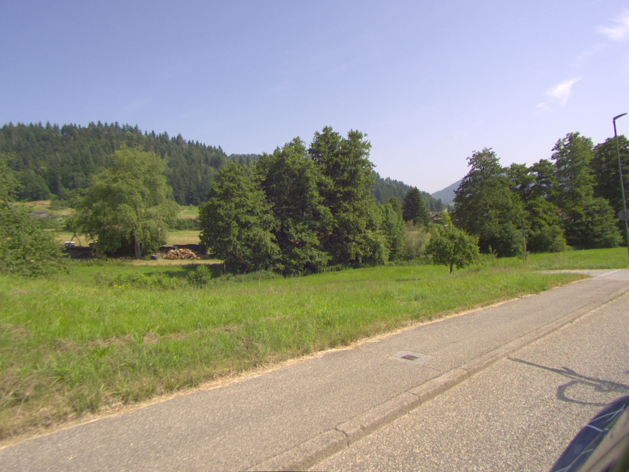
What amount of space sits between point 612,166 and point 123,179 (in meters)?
89.3

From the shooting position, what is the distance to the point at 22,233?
3450 cm

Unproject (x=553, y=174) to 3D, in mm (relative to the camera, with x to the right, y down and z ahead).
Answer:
(43739, -10995, 75234)

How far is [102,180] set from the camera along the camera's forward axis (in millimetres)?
62535

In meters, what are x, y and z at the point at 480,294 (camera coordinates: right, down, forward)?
(3.59, 1.23, 8.80)

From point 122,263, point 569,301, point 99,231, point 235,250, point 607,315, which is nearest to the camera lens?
point 607,315

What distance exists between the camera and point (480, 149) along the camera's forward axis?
68.6 metres

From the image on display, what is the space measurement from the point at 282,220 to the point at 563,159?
191ft

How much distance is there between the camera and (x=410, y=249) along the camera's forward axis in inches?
2383

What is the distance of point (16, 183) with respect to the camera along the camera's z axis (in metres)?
33.3

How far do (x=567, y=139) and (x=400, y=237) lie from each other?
157 feet

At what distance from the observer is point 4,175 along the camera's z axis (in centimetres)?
3452

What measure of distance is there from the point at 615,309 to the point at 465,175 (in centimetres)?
6316

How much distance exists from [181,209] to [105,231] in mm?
13297

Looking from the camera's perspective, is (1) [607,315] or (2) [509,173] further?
(2) [509,173]

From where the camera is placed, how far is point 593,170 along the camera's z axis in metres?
82.3

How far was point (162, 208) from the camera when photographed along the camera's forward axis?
220 feet

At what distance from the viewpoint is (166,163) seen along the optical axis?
6695cm

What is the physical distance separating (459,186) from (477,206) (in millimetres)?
4496

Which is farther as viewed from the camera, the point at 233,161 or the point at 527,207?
the point at 527,207

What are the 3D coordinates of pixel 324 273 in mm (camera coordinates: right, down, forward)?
(1251, 4672, 50148)

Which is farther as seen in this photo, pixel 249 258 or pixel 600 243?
pixel 600 243

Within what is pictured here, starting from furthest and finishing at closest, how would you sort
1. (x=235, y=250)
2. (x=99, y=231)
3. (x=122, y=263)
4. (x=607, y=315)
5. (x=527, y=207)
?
(x=527, y=207) > (x=99, y=231) > (x=122, y=263) > (x=235, y=250) > (x=607, y=315)
